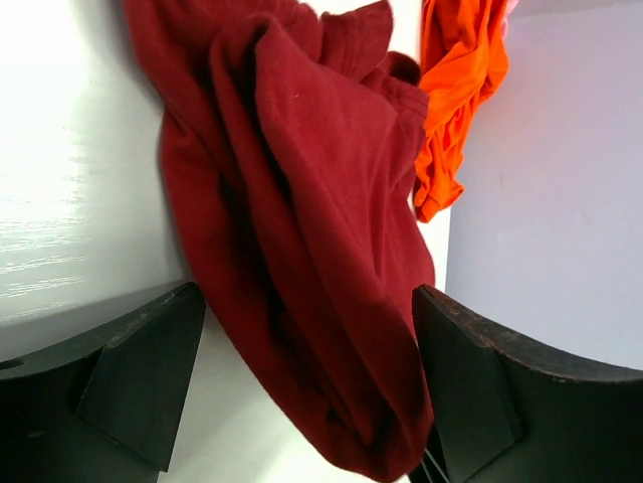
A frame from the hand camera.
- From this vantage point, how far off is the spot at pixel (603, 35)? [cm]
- It's roughly 58.4 centimetres from the lens.
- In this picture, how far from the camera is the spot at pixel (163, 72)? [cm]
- Estimated at 11.7 centimetres.
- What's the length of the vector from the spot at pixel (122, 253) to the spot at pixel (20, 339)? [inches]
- ~1.4 inches
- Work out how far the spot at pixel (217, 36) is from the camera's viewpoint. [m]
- About 0.117 metres from the camera.
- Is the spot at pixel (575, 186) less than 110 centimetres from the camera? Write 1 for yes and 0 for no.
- 1
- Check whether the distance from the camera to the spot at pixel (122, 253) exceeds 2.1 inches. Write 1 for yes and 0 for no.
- 1
